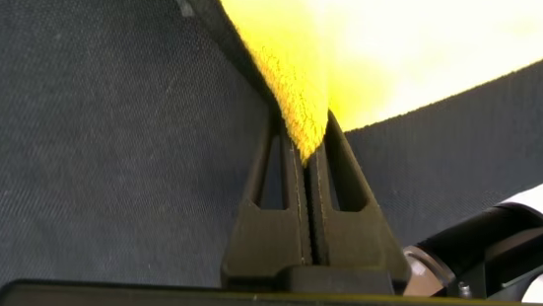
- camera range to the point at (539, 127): 11 in.
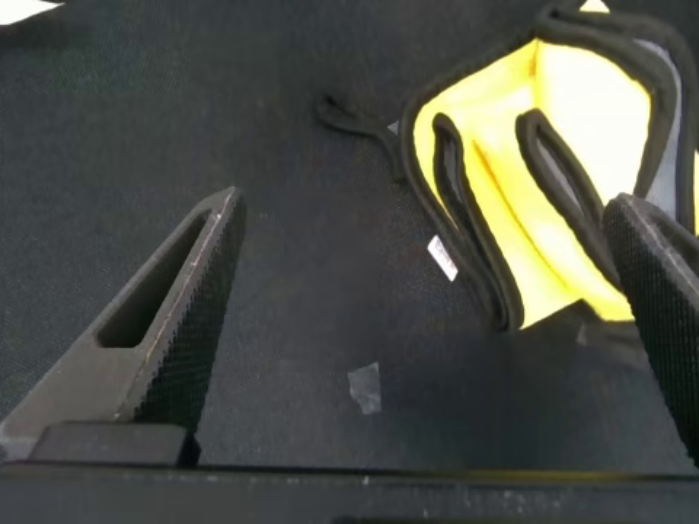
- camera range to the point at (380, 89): 10 in.
